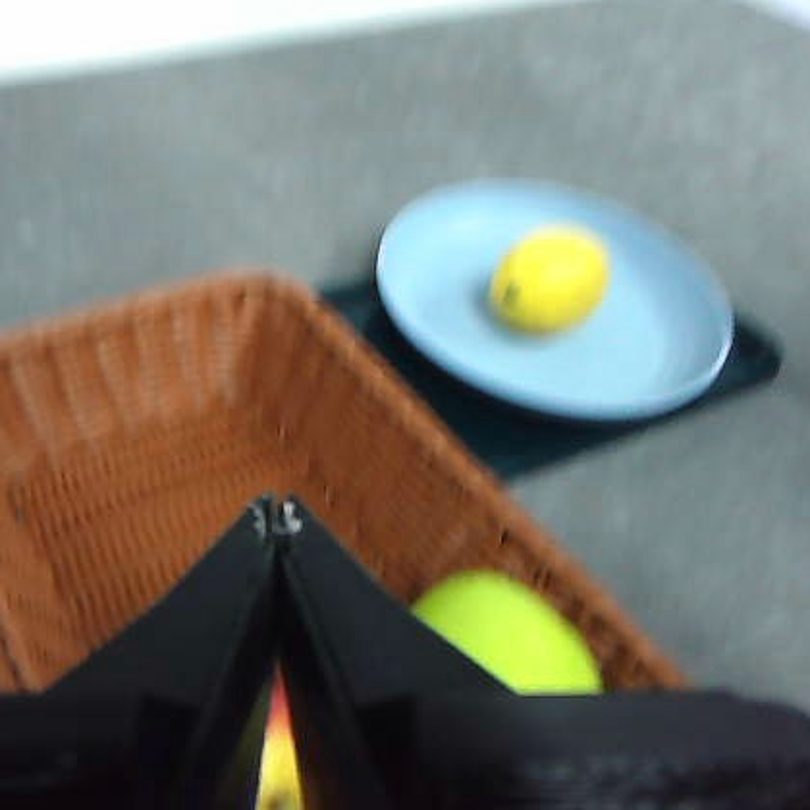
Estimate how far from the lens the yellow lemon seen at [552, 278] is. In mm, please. About 480 mm
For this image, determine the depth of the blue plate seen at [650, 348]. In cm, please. About 51.1 cm
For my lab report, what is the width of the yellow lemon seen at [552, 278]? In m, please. About 0.057 m
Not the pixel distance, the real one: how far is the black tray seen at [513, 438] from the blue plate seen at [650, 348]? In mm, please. About 124 mm
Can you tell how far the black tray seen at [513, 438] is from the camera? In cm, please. About 44.9 cm
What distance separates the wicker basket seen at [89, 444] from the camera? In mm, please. About 417 mm
